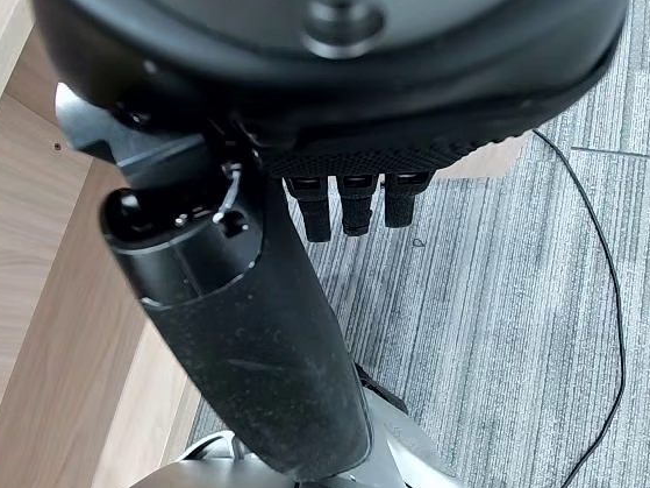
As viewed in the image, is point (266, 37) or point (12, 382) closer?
point (266, 37)

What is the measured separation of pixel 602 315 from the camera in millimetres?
519

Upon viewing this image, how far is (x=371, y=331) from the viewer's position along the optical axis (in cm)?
57.0

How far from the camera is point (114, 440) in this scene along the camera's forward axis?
0.529 m

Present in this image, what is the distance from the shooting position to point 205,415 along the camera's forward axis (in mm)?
583

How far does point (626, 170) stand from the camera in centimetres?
57.3

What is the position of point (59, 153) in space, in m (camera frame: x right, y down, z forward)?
(-0.448, -0.153, 0.592)

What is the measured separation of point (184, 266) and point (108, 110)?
29 millimetres

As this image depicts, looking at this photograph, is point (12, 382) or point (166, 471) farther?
point (12, 382)

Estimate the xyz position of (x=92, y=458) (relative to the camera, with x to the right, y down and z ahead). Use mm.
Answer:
(-366, 337, 527)

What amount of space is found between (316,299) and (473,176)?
0.586 meters

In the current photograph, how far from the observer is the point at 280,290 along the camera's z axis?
3.11 inches

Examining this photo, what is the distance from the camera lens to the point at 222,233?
0.066 meters

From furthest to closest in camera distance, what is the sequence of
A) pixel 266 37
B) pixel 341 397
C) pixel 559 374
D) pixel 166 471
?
pixel 559 374, pixel 166 471, pixel 341 397, pixel 266 37

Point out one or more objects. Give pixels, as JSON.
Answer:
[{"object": "grey striped carpet", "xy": [551, 297]}]

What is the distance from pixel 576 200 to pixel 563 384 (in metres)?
0.285

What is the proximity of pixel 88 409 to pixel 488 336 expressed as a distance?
0.646 metres

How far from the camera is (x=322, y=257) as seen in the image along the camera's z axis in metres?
0.620
